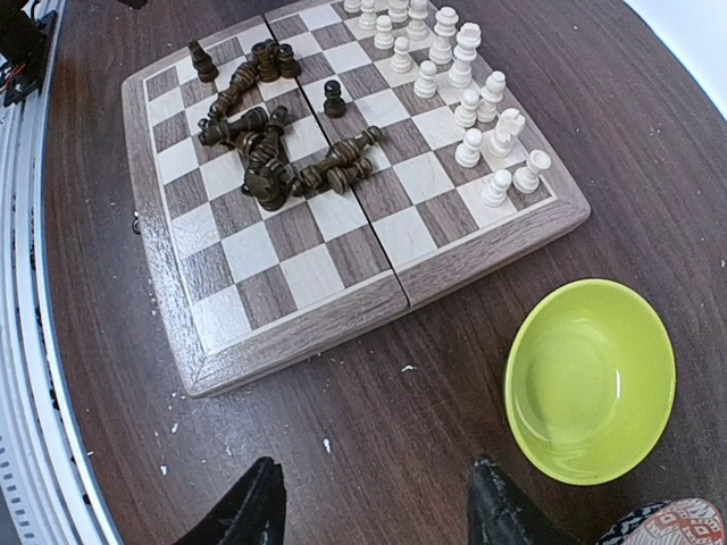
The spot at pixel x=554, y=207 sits 23 centimetres from the camera.
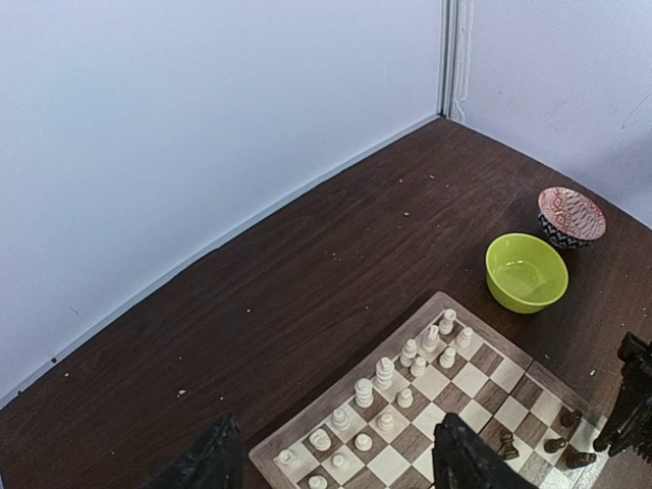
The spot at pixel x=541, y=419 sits 28 centimetres from the camera.
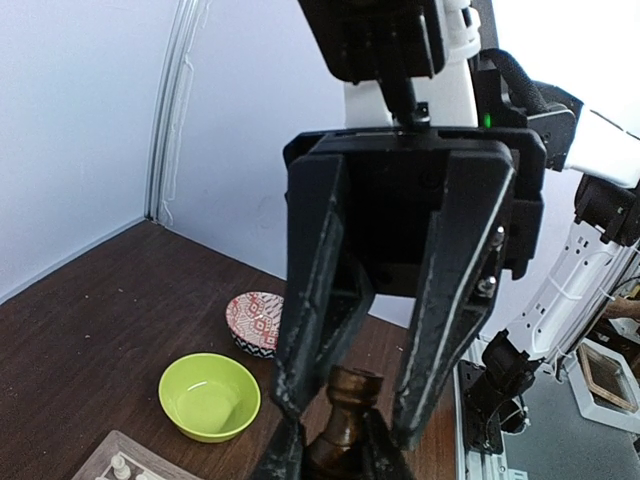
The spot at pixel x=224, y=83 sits 60 centimetres from the camera.
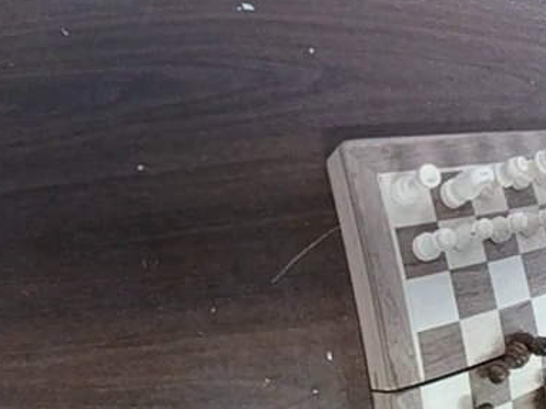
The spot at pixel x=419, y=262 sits 27 centimetres from the camera.
